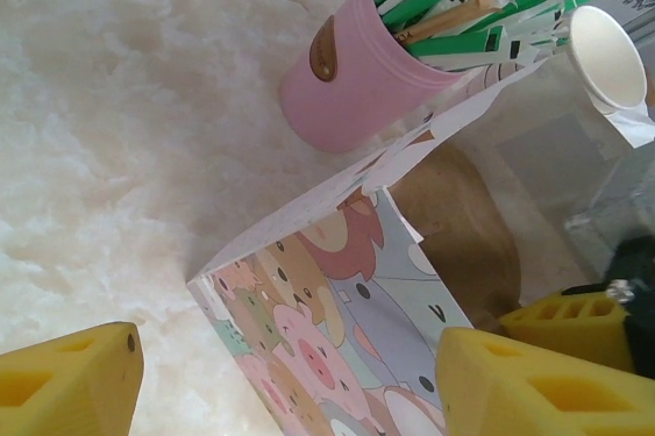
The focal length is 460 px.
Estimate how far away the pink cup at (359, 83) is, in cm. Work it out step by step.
True size ≈ 9.5 cm
Endpoints: (316, 36), (394, 120)
Apparent size = √((394 - 316)² + (120 - 36)²) = 115 px
Distance = focal length × true size / apparent size = 460 × 9.5 / 115 = 38.0 cm
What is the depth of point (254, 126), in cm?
42.2
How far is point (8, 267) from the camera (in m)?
0.309
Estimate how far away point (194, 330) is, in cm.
34.7
